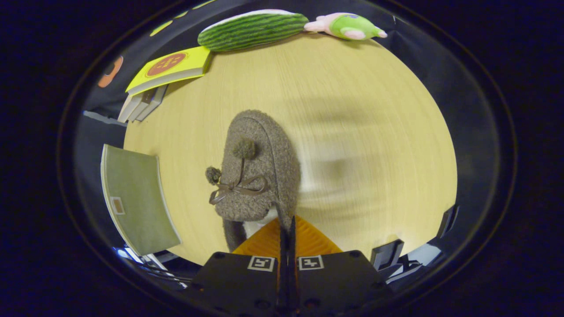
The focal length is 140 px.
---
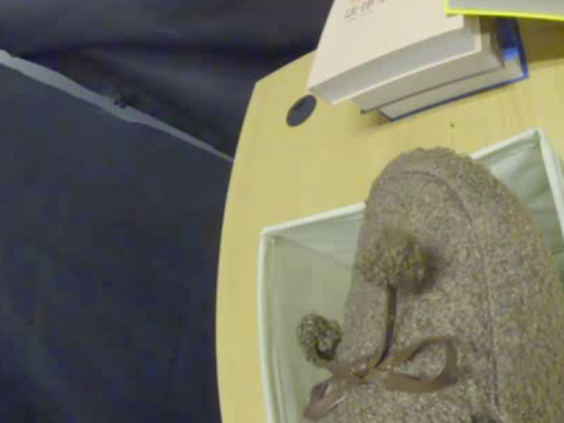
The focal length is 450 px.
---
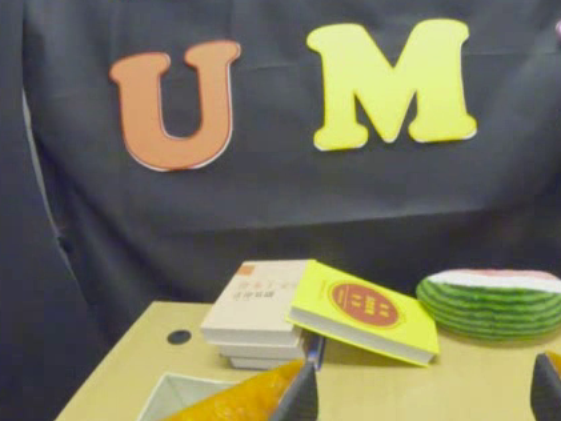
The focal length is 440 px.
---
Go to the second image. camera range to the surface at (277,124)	27.7 inches.
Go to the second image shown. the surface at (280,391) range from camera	9.9 inches.
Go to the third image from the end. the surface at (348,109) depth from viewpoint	7.2 inches.
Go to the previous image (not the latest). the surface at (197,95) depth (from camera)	37.0 inches.
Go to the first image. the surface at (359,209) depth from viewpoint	6.3 inches.
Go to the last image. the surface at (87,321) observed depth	49.0 inches.
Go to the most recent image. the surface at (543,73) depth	30.2 inches.
